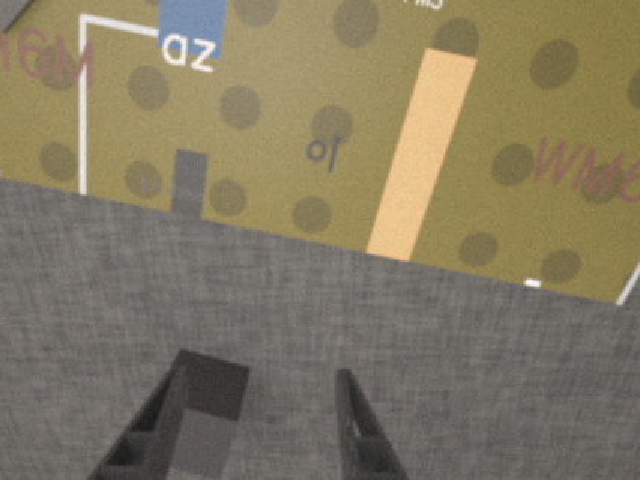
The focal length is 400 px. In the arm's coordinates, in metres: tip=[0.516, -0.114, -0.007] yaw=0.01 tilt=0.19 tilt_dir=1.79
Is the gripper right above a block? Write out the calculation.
Block: pixel (209, 413)
Spot straight below the gripper: (280, 276)
Error right in the image ~ -0.032 m
Error up in the image ~ -0.053 m
Image right, in the arm's axes = (cos(yaw), sin(yaw)) = (cos(0.01), sin(0.01)) = (1.000, 0.010)
Image up, in the arm's axes = (-sin(yaw), cos(yaw)) = (-0.010, 1.000)
Move = error right * image right + error up * image up = -0.032 * (1.000, 0.010) + (-0.053) * (-0.010, 1.000) = (-0.031, -0.053) m
Target = tip + move = (0.516, -0.114) + (-0.031, -0.053) = (0.485, -0.167) m
Length of the move = sqrt((-0.031)**2 + (-0.053)**2) = 0.061 m
Lined up (within 0.02 m)? 0.061 >= 0.02, so no
